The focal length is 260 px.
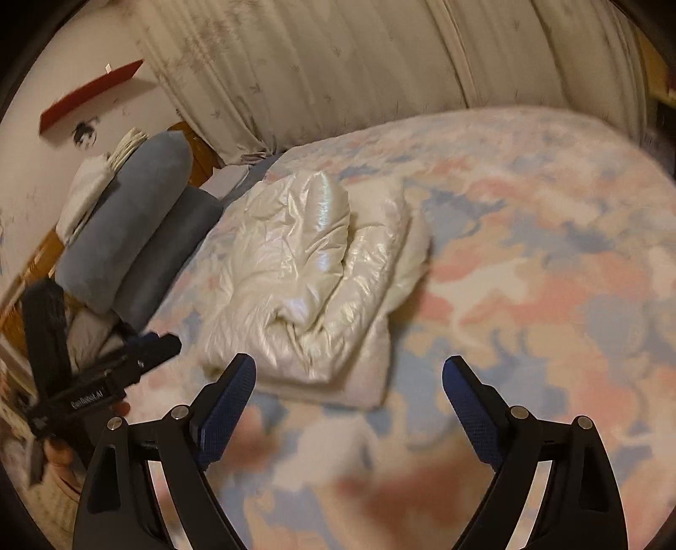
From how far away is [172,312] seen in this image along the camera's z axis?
2.466ft

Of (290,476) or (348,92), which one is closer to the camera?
(290,476)

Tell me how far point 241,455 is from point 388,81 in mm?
1543

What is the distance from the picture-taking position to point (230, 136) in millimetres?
1459

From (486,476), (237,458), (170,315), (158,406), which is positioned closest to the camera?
(486,476)

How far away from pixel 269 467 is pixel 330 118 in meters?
1.532

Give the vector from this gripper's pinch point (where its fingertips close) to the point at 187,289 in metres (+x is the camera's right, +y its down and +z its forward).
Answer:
(-0.549, -0.025, 0.674)

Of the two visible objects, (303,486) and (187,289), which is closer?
(303,486)

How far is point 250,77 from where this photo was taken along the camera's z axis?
1112 millimetres

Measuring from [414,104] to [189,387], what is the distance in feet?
4.881

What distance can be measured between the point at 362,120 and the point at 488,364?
1.332m

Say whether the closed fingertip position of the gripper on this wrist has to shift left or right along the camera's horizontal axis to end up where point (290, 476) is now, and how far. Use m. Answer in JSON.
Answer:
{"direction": "left", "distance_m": 0.081}

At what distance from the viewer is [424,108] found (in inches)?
41.10

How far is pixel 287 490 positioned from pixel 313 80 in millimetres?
1647

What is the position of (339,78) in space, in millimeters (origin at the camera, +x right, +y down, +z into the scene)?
(-11, -1102, 1046)

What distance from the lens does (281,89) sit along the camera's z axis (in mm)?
1151

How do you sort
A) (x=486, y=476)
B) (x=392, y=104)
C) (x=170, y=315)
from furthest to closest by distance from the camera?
(x=392, y=104)
(x=170, y=315)
(x=486, y=476)

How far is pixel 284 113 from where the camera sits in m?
1.272

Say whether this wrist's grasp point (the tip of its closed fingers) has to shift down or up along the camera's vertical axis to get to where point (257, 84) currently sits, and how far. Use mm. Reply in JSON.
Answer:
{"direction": "up", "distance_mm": 1258}

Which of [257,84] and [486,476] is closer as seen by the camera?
[486,476]

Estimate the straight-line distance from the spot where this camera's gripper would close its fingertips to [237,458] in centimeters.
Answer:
40.6

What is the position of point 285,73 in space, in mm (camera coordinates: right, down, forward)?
(-318, -1210, 1074)

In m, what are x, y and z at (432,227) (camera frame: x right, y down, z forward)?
(0.224, -0.142, 0.591)

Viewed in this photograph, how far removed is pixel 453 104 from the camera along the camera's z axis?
0.973 metres

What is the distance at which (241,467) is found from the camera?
13.71 inches

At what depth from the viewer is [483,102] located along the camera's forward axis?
2.968 feet

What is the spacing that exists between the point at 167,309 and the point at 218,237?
36.6 centimetres
